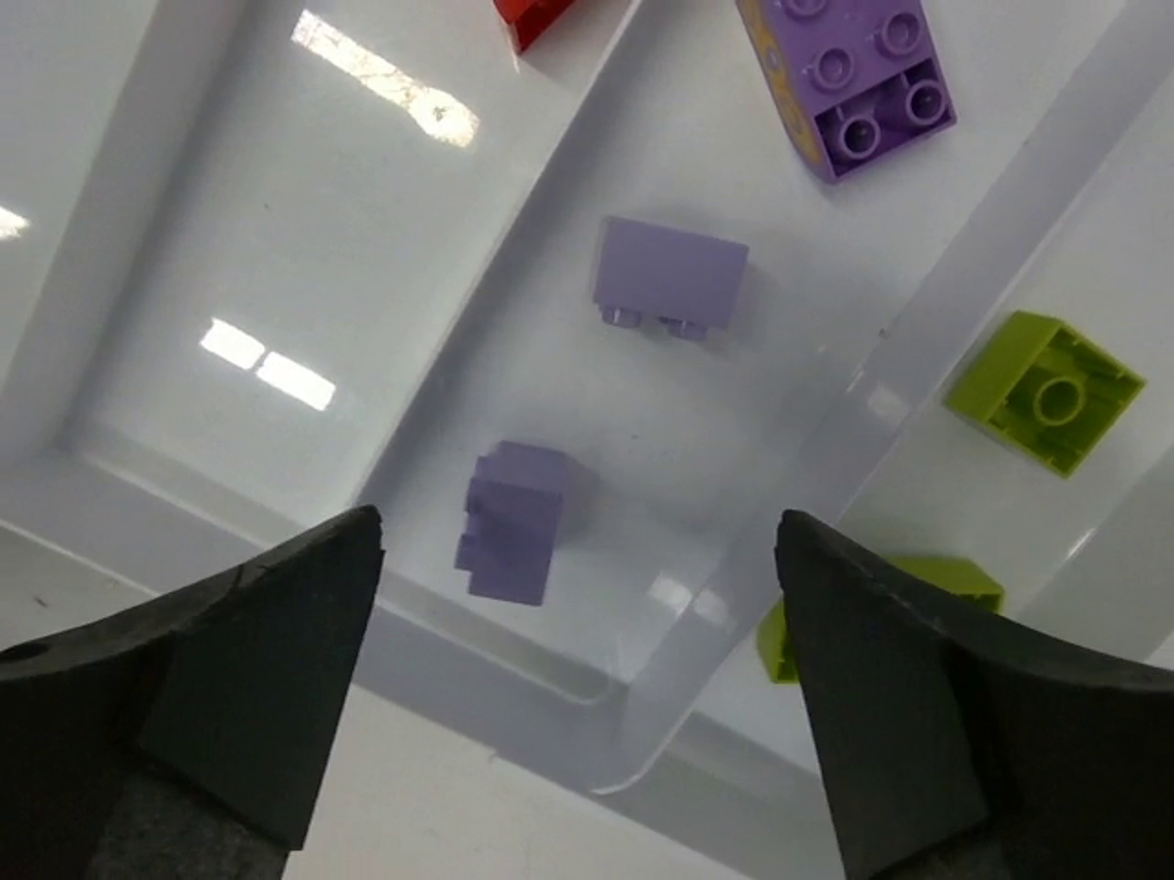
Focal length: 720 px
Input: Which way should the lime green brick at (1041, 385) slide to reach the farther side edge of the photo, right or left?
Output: left
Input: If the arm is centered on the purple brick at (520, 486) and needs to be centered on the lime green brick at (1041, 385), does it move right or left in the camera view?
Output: right
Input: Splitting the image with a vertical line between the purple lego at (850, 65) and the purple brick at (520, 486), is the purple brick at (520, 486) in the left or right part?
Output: left
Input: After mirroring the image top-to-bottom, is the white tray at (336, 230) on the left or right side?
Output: left
